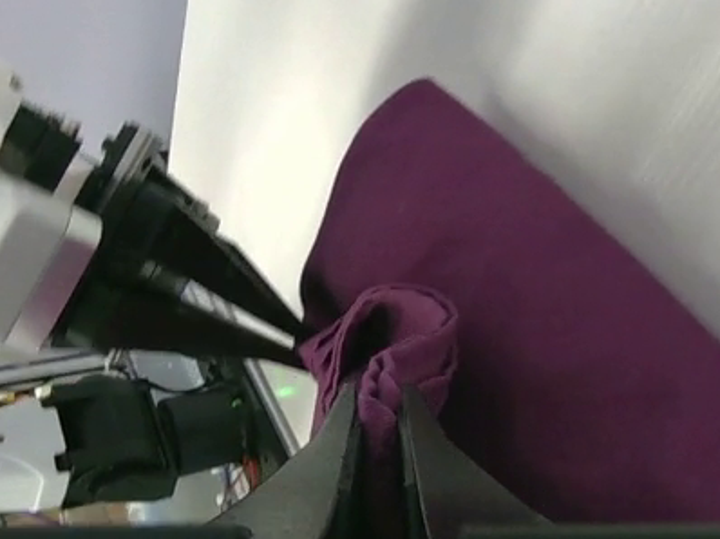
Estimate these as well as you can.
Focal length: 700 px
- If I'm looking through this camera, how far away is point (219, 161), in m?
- Somewhere near 0.556m.
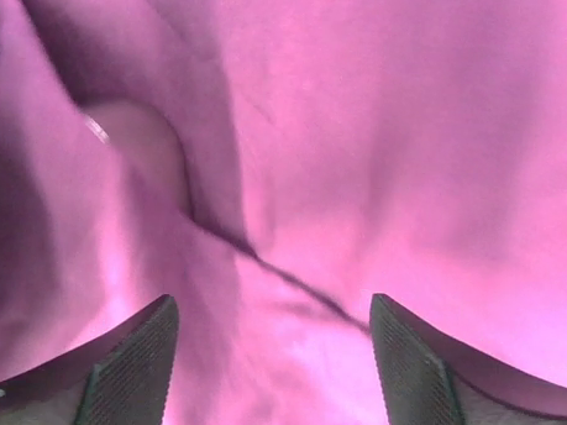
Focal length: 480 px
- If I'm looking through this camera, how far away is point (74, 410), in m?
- Somewhere near 0.075m.
